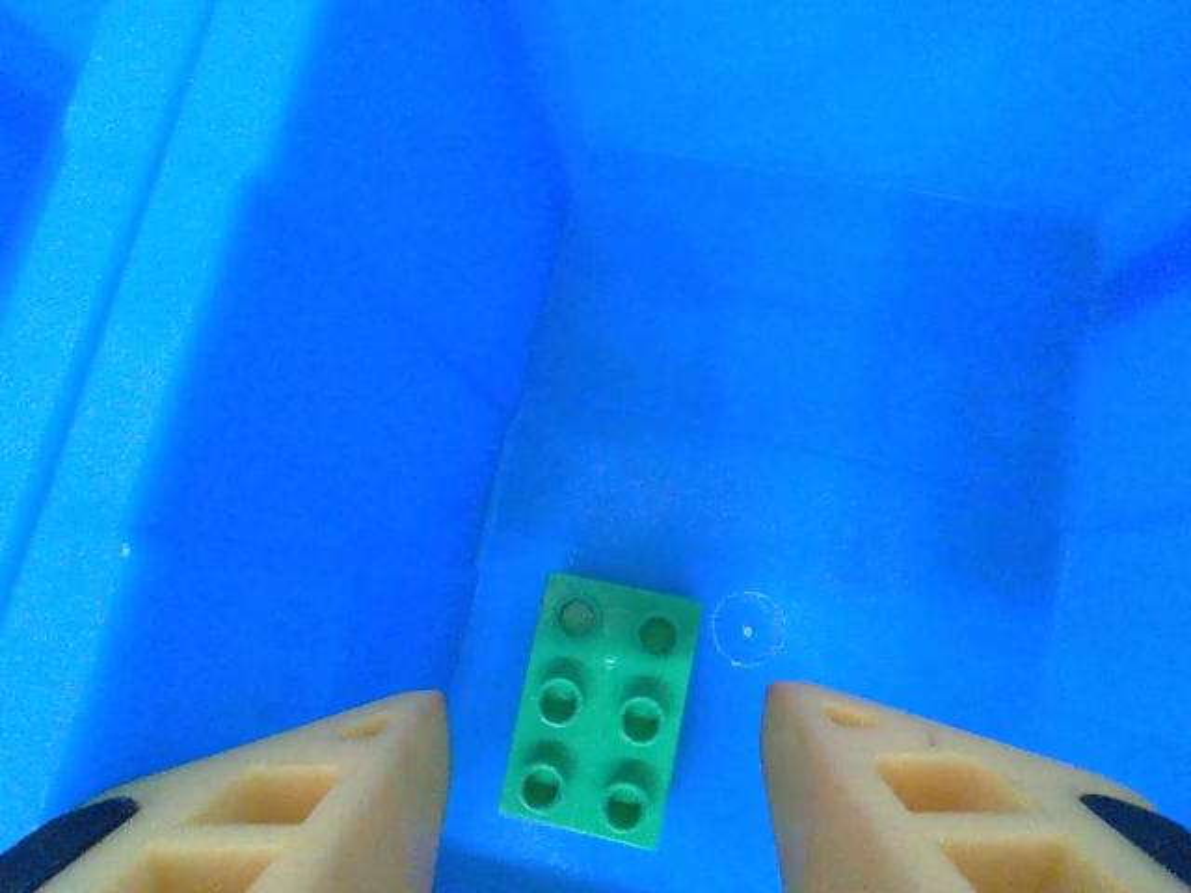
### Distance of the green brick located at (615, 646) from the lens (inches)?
about 6.1 in

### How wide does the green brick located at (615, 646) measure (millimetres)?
about 34 mm

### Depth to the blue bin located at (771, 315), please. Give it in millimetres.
about 174 mm

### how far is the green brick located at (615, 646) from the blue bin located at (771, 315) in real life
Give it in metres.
about 0.086 m

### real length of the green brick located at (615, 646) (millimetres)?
about 50 mm

